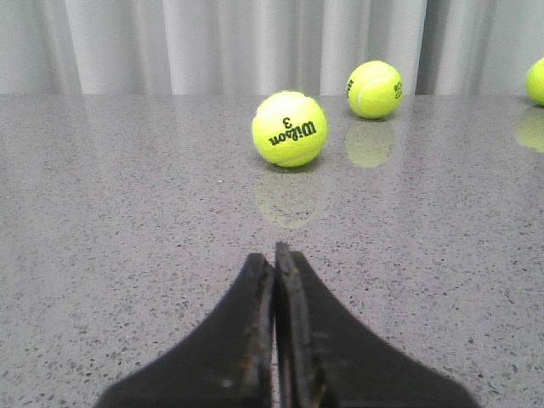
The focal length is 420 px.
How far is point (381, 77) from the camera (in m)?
0.480
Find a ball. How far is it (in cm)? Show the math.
Position in the image: (290, 129)
Endpoints: (272, 163), (305, 96)
Apparent size = √((305 − 272)² + (163 − 96)²) = 75 px
Actual size ≈ 6.5 cm
Distance from the camera = focal length × actual size ÷ apparent size = 420 × 6.5 ÷ 75 = 36.4 cm
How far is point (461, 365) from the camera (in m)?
0.183
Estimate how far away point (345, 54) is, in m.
0.604
